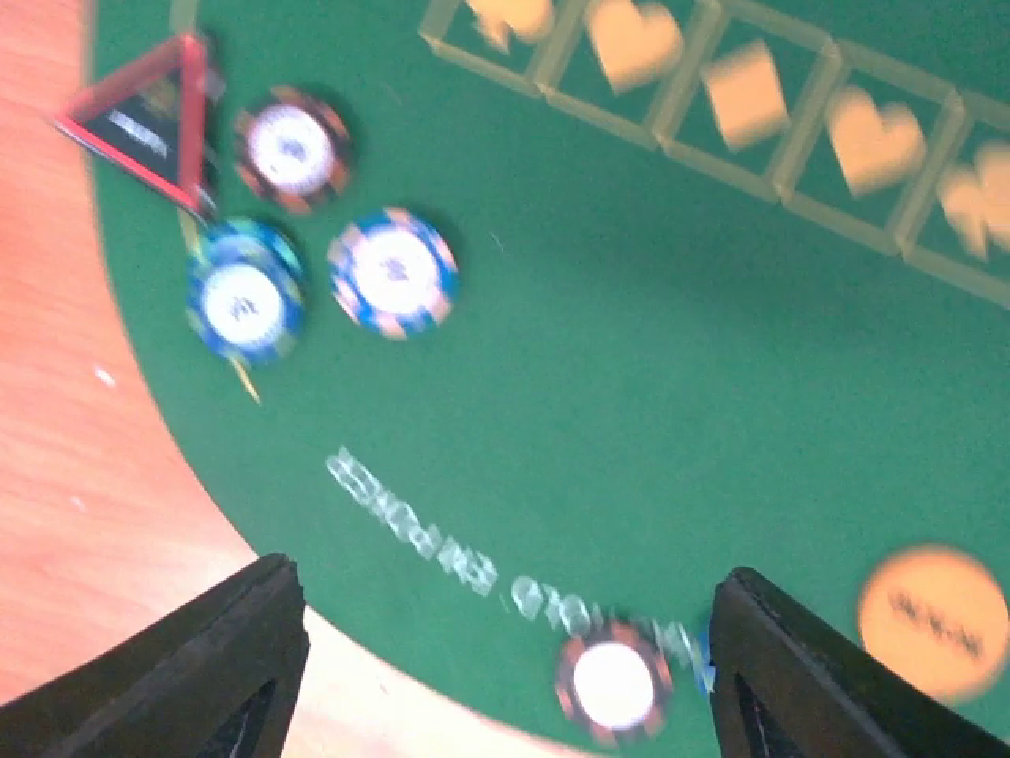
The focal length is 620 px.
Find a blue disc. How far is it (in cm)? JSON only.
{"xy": [395, 275], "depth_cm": 21.4}
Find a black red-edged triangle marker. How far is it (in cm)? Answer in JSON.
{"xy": [142, 117], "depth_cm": 21.8}
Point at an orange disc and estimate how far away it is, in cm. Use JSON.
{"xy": [935, 619], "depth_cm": 21.1}
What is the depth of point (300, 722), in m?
0.23
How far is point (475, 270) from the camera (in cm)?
22.2
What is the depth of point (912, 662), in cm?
21.2
